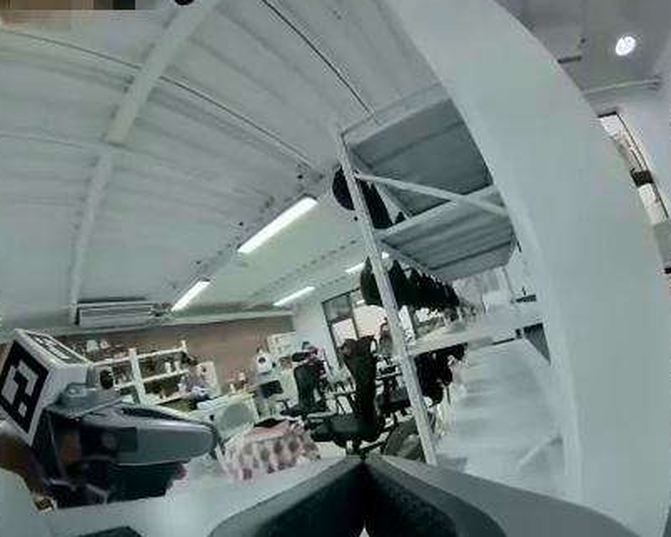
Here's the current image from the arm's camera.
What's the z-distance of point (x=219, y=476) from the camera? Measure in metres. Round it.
2.1 m

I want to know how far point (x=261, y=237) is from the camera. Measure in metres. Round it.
2.9 m

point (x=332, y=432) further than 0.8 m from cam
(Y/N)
Y

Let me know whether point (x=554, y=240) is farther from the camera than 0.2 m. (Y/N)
Y

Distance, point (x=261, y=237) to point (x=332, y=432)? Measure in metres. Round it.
2.1 m

